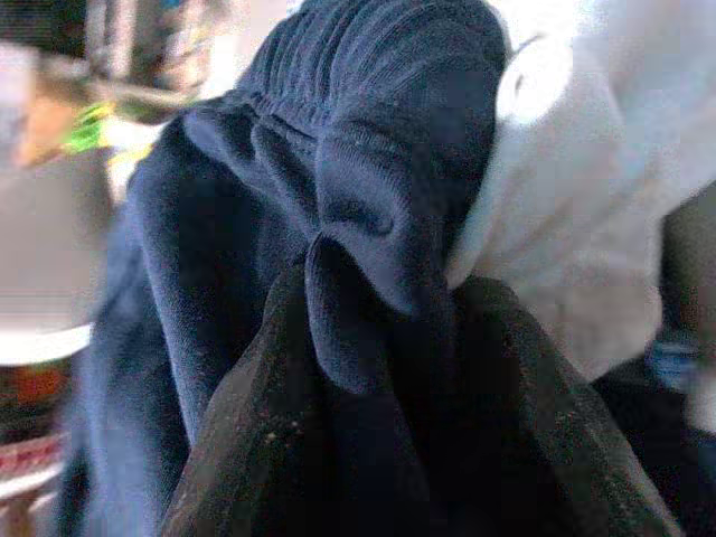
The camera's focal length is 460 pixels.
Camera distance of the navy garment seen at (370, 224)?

6.9 cm from the camera.

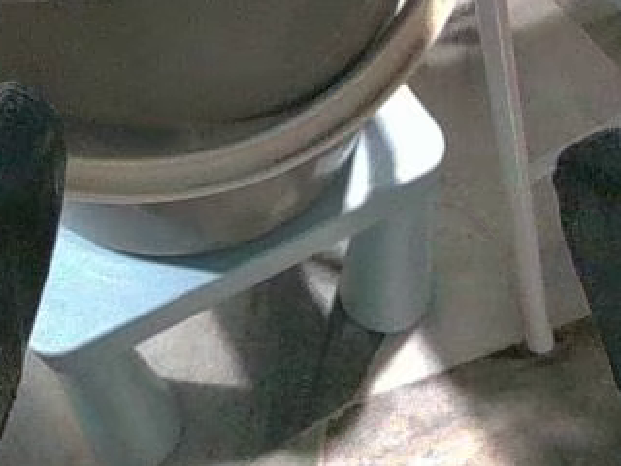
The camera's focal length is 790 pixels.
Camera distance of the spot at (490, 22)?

53.6 cm from the camera.

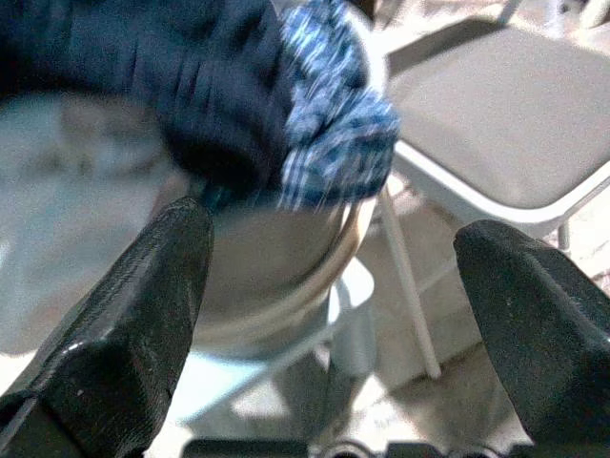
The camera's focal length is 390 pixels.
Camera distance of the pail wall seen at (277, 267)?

29.5 cm from the camera.

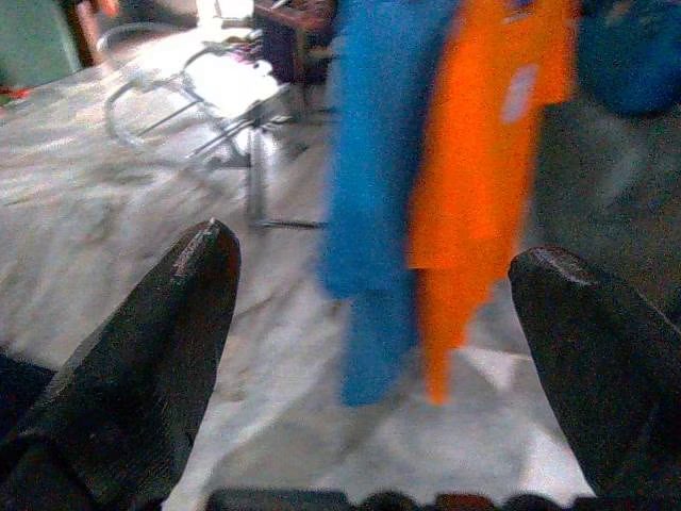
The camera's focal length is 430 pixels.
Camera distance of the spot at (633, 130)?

78.4 cm from the camera.

